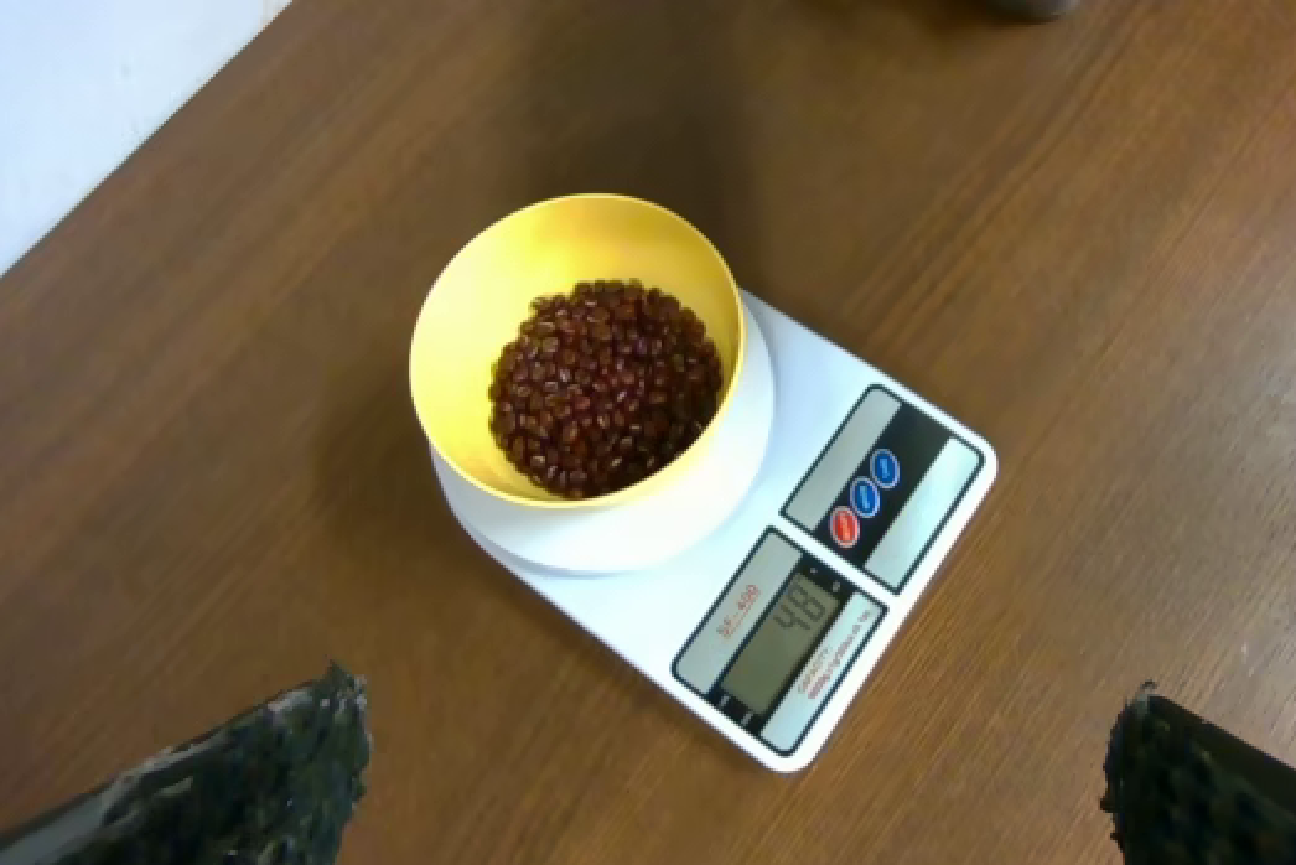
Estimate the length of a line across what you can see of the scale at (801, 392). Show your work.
Real size ~ 15.2 cm
Edges: (603, 642), (811, 330)
Size in pixels = sqrt((811 - 603)**2 + (642 - 330)**2) = 375 px
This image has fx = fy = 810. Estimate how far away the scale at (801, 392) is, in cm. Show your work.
Depth = focal length * real size / size in pixels = 810 * 15.2 / 375 = 32.8 cm
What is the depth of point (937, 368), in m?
0.355
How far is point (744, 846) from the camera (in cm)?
30.1
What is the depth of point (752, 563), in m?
0.313
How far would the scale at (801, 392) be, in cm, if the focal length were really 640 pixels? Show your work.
Depth = focal length * real size / size in pixels = 640 * 15.2 / 375 = 25.9 cm
